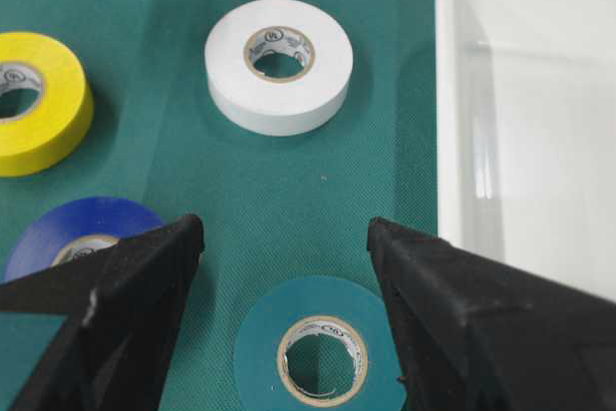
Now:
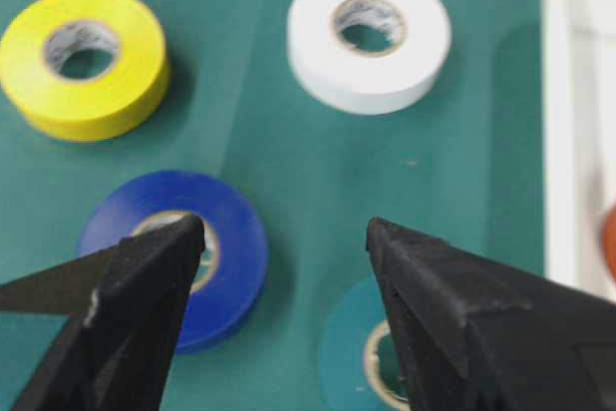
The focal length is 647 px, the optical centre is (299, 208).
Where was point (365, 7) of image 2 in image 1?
[277, 37]
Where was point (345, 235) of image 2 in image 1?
[262, 249]
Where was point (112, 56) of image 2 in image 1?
[37, 94]
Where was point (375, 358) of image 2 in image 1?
[285, 359]
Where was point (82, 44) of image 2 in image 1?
[9, 85]
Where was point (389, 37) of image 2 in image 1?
[300, 63]
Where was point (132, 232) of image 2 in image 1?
[55, 257]
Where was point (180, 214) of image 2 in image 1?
[102, 237]
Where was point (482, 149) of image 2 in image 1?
[389, 162]
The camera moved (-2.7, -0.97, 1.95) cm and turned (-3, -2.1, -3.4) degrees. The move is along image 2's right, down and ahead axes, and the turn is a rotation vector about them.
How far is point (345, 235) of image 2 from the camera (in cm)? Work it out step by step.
Match in image 1: (262, 249)
Lens distortion: small
Corrected for the turn = (262, 249) rotated by (3, 2.1, 3.4) degrees = (284, 213)
Shift in x = 284 - 345 = -61 px
Pixels from centre = 284 - 299 = -15 px
Depth = (focal length × move right - pixels from centre × move ahead) / shift = (647 × (-2.7) - (-15) × 1.95) / (-61) = (-1746.9 - (-29.25)) / (-61) = -1717.65 / (-61) = 28.2 cm
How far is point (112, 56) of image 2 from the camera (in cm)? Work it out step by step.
Match in image 1: (37, 94)
Lens distortion: small
Corrected for the turn = (37, 94) rotated by (3, 2.1, 3.4) degrees = (70, 46)
Shift in x = 70 - 112 = -42 px
Pixels from centre = 70 - 299 = -229 px
Depth = (focal length × move right - pixels from centre × move ahead) / shift = (647 × (-2.7) - (-229) × 1.95) / (-42) = (-1746.9 - (-446.55)) / (-42) = -1300.35 / (-42) = 31.0 cm
